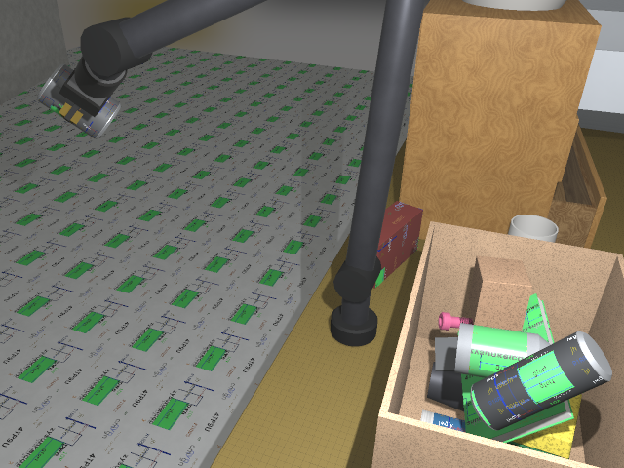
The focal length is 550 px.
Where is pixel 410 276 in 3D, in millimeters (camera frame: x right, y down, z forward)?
(193, 83, 1072)

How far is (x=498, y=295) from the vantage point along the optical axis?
683 mm

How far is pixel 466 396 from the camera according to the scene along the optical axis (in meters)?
0.697

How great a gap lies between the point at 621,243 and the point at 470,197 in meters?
0.376

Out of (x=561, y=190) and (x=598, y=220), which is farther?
(x=561, y=190)

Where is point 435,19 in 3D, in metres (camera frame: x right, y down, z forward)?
(0.217, -0.378, 0.967)

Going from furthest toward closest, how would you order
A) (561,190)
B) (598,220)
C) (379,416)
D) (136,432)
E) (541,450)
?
(136,432) → (561,190) → (598,220) → (541,450) → (379,416)

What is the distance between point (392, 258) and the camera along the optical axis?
1056mm

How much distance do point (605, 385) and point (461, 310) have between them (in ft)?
0.756

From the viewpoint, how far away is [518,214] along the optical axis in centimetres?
110.4

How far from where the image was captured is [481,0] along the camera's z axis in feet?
3.412

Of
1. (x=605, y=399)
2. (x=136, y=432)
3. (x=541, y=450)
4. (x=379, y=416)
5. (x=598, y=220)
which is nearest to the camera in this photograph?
(x=379, y=416)

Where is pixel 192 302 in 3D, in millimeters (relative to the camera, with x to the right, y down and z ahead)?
(-477, 275, 2198)

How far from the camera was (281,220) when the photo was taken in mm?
2776

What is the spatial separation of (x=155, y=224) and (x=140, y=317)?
0.711 metres

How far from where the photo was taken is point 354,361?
87.0 cm

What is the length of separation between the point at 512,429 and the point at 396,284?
1.496 ft

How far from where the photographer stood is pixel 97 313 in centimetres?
212.7

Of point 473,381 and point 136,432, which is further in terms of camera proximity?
point 136,432

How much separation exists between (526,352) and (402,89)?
13.54 inches

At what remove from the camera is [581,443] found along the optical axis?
74.4 cm

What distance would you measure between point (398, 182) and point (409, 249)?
354 millimetres

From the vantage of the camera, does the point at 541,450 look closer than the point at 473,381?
Yes
